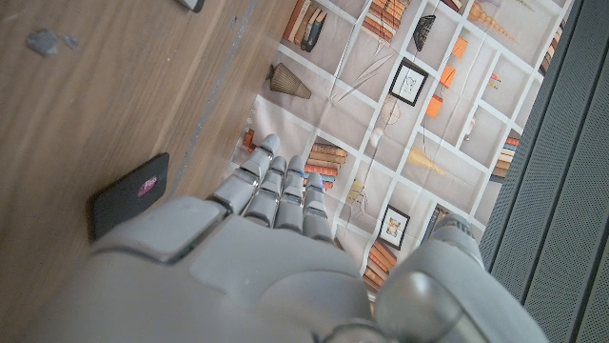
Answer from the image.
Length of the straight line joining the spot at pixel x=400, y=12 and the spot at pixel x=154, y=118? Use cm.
It comes to 75.2 centimeters.

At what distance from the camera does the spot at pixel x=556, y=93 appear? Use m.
1.414 meters from the camera.

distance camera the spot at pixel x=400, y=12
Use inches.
Its depth is about 25.9 inches.

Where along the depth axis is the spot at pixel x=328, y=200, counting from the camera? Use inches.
I'd say 25.8 inches.

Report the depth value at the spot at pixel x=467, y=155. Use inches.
Somewhere near 28.4 inches.

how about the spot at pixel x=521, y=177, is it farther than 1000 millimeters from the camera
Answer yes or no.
Yes.

